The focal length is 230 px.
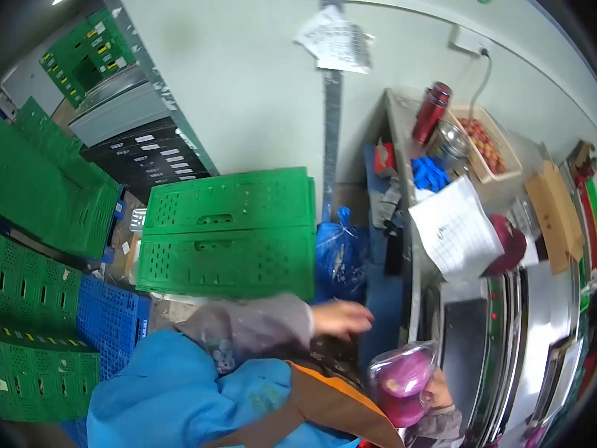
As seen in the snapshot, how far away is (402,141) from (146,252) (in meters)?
0.950

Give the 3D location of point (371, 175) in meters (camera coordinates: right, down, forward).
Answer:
(0.336, -0.220, 1.004)

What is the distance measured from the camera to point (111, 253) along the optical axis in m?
1.449

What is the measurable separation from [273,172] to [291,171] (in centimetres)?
5.7

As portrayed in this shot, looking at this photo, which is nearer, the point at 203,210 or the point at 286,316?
the point at 286,316

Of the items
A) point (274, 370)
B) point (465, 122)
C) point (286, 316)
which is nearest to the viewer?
point (274, 370)

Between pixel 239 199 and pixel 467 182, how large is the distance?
732 mm

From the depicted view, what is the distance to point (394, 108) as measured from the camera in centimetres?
75.3

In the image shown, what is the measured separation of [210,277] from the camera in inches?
24.42

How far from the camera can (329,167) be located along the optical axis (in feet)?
2.371

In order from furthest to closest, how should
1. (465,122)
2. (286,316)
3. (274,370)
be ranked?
1. (465,122)
2. (286,316)
3. (274,370)

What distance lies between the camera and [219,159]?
2.222ft

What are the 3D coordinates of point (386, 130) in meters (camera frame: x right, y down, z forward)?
(0.406, -0.420, 0.931)

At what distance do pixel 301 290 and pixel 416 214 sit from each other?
1.211ft

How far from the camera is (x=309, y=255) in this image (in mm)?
617

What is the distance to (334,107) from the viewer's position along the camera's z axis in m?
0.484

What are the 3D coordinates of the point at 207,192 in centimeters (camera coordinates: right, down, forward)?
(-30.8, -10.5, 72.9)

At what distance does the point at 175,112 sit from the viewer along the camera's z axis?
472 millimetres

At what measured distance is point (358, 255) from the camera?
3.502ft

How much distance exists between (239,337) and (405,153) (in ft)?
2.203

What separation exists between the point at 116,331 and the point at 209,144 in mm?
1540

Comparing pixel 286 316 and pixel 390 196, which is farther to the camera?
pixel 390 196
